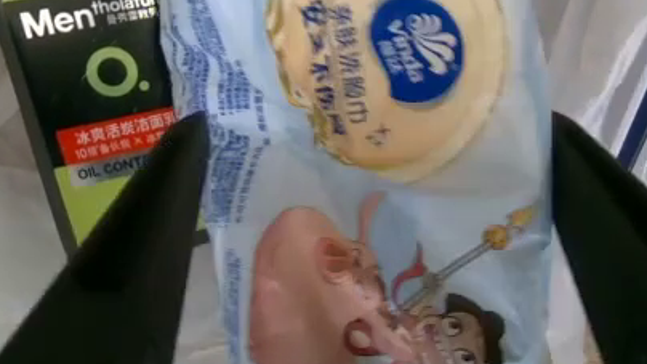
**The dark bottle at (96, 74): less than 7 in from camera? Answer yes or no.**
yes

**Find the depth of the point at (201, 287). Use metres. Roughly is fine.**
0.21 m

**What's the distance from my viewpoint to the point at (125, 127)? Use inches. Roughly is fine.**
6 in

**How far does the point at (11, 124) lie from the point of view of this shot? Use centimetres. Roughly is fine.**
18 cm

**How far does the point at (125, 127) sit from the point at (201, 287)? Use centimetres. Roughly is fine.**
8 cm

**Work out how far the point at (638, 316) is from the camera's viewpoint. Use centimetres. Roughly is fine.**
9 cm

